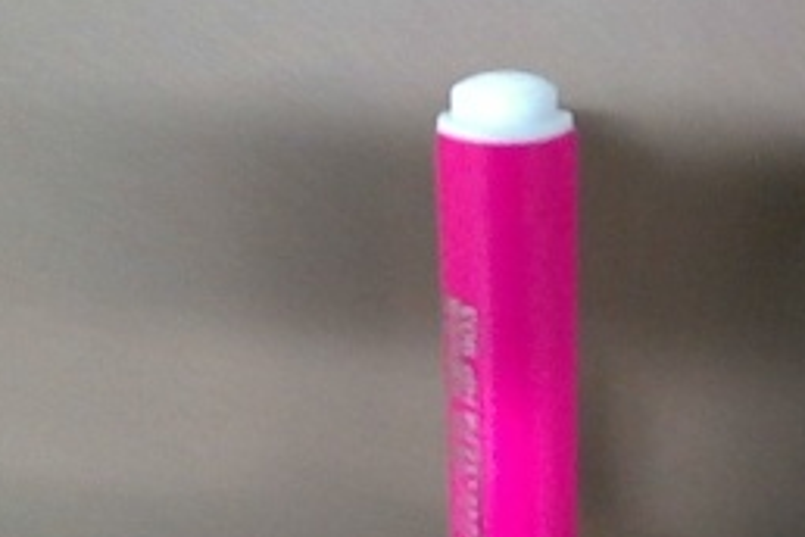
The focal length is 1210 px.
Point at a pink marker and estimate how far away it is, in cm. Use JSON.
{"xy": [503, 135], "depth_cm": 12.8}
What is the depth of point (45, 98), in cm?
16.6
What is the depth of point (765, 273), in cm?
17.1
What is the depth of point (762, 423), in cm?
17.6
